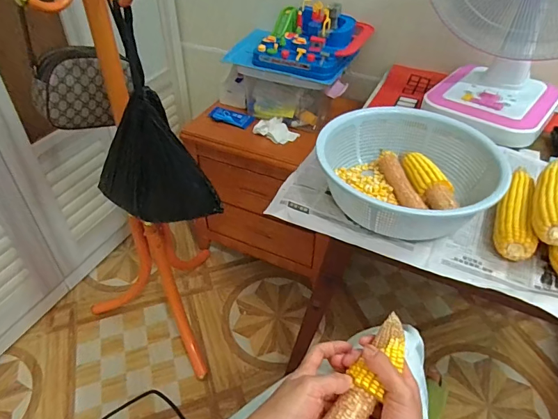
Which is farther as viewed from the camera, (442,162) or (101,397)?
(101,397)

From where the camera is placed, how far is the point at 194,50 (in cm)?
147.2

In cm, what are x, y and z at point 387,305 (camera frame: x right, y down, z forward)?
(34.8, 30.6, 131.9)

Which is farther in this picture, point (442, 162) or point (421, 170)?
point (442, 162)

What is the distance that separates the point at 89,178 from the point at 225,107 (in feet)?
1.59

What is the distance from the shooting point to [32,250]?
1.14 meters

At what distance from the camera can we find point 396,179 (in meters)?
0.71

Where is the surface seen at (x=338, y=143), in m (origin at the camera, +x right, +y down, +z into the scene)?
(0.109, -0.122, 0.741)

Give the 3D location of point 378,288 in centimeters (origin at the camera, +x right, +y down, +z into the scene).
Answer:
(33.2, 26.0, 136.5)

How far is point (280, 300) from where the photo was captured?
130.0 centimetres

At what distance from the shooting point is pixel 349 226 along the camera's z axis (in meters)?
0.66

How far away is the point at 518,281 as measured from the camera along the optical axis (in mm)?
591

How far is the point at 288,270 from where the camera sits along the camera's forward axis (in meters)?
1.33

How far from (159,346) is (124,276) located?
362mm

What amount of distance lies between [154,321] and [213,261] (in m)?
0.31

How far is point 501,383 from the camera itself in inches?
44.34

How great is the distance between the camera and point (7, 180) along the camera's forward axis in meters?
1.01

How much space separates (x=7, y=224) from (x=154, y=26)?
2.462 ft

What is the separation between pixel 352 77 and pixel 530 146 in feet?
2.17

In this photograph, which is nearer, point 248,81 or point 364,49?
point 248,81

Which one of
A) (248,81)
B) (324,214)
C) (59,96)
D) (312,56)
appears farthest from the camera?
(248,81)

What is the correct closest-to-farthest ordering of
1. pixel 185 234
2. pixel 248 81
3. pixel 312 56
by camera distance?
pixel 312 56 < pixel 248 81 < pixel 185 234

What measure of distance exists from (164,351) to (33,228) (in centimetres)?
51.6
